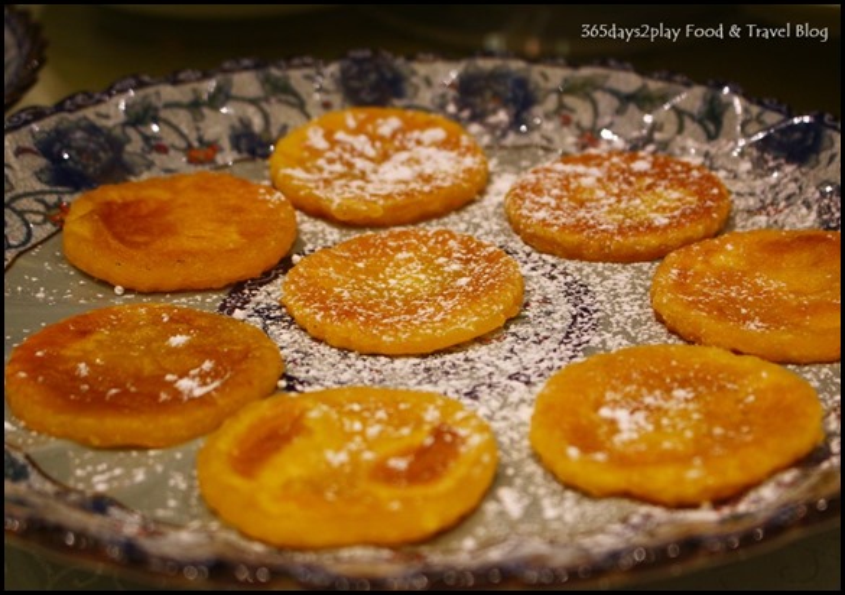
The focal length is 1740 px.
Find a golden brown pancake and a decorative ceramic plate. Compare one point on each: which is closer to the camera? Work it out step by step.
Golden brown pancake: at (347, 468), depth ≈ 39.2 cm
Decorative ceramic plate: at (478, 370), depth ≈ 44.3 cm
Depths: 39.2 < 44.3
Answer: golden brown pancake
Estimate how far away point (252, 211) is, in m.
0.503
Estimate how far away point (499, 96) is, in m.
0.577
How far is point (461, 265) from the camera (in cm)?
47.9
